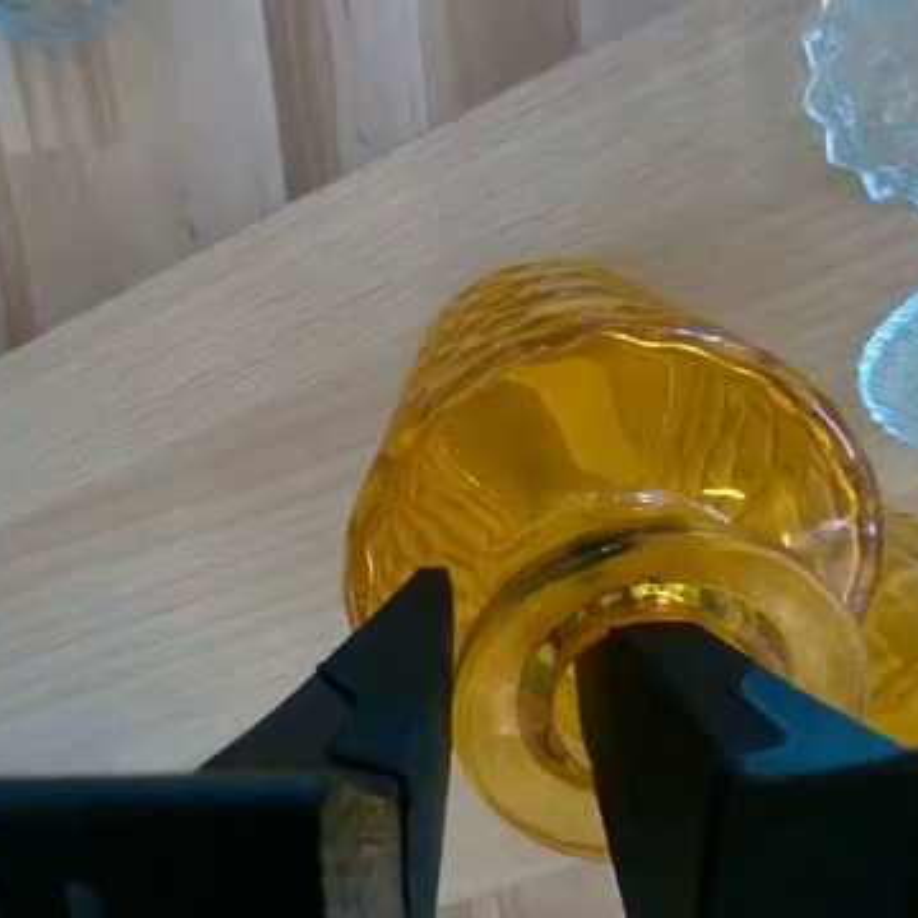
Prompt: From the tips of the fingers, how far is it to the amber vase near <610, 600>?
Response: About 2.2cm

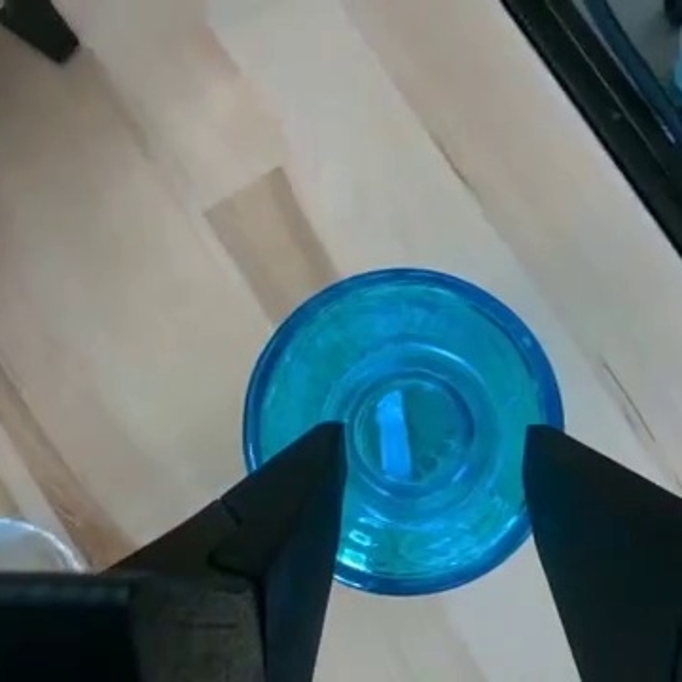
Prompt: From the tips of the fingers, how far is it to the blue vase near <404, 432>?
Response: About 1.8cm

